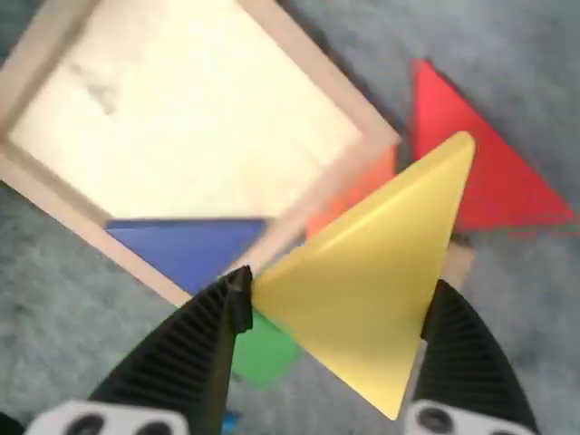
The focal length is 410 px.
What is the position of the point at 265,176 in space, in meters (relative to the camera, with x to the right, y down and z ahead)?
(-0.014, -0.017, 0.171)

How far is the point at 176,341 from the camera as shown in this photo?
0.093m

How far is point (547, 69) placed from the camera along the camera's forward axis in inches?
6.26

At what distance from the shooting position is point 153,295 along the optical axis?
0.194 m

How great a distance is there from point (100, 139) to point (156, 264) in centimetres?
5.7

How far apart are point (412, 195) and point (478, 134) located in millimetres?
73

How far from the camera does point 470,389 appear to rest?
0.269 ft

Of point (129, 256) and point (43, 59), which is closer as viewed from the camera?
point (43, 59)

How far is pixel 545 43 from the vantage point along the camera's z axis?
156 millimetres

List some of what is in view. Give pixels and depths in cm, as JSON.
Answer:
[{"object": "blue triangle", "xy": [185, 249], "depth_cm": 17.4}]

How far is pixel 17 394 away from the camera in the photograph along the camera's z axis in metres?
0.218

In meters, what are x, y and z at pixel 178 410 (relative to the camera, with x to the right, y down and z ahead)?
(-0.022, 0.036, 0.077)

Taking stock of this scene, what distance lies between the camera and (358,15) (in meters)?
0.151

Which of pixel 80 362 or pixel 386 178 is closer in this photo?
pixel 386 178

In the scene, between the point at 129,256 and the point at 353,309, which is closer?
the point at 353,309

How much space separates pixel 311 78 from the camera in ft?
0.503

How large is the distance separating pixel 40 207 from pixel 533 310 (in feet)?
0.749

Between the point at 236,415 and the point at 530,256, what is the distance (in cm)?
16.8
